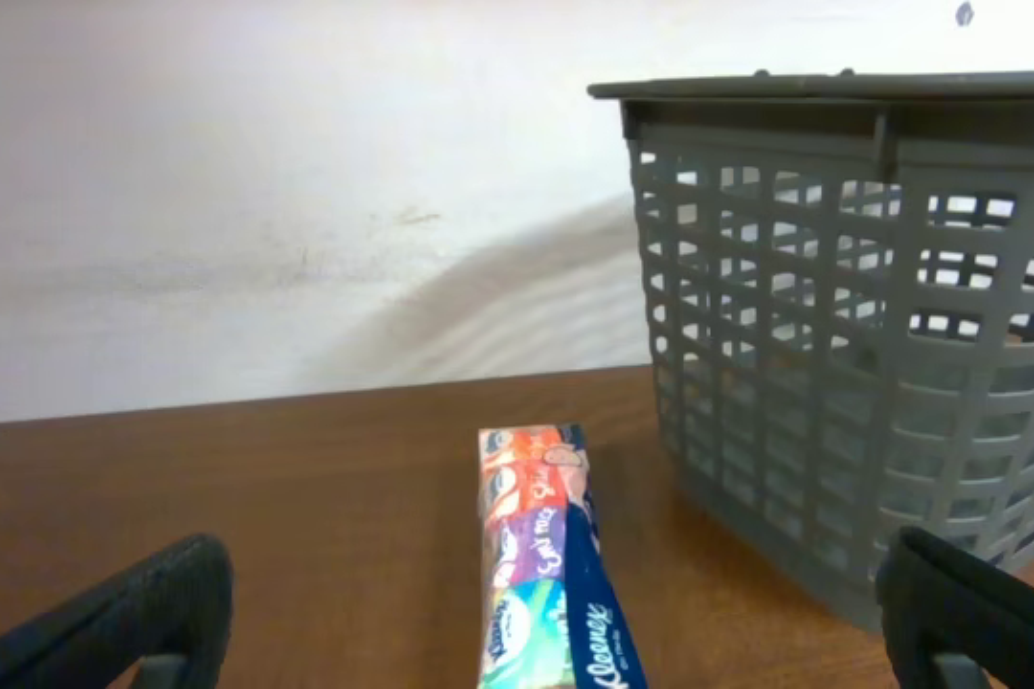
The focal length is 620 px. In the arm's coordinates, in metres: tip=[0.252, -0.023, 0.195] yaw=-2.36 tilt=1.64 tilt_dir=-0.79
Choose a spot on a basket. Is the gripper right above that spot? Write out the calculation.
Basket: pixel (914, 247)
Going straight down, the gripper lands: below the image
Offset right in the image: about 0.124 m
Offset up in the image: about 0.148 m
Image right, in the arm's axes = (cos(yaw), sin(yaw)) = (cos(-2.36), sin(-2.36)) = (-0.710, -0.704)
Image up, in the arm's axes = (-sin(yaw), cos(yaw)) = (0.704, -0.710)
Move = offset right * image right + offset up * image up = 0.124 * (-0.710, -0.704) + 0.148 * (0.704, -0.710) = (0.016, -0.192) m
Target = tip + move = (0.252, -0.023) + (0.016, -0.192) = (0.268, -0.215) m
Distance to move = sqrt(0.016^2 + (-0.192)^2) = 0.193 m
Lined up (within 0.02 m)? 0.193 >= 0.02, so no
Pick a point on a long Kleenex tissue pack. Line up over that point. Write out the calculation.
Long Kleenex tissue pack: pixel (558, 640)
Going straight down, the gripper lands: below the image
Offset right in the image: about -0.011 m
Offset up in the image: about 0.124 m
Image right, in the arm's axes = (cos(yaw), sin(yaw)) = (cos(-2.36), sin(-2.36)) = (-0.710, -0.704)
Image up, in the arm's axes = (-sin(yaw), cos(yaw)) = (0.704, -0.710)
Move = offset right * image right + offset up * image up = -0.011 * (-0.710, -0.704) + 0.124 * (0.704, -0.710) = (0.095, -0.080) m
Target = tip + move = (0.252, -0.023) + (0.095, -0.080) = (0.347, -0.103) m
Distance to move = sqrt(0.095^2 + (-0.080)^2) = 0.124 m
Lined up before the move (within 0.02 m)? 0.124 >= 0.02, so no
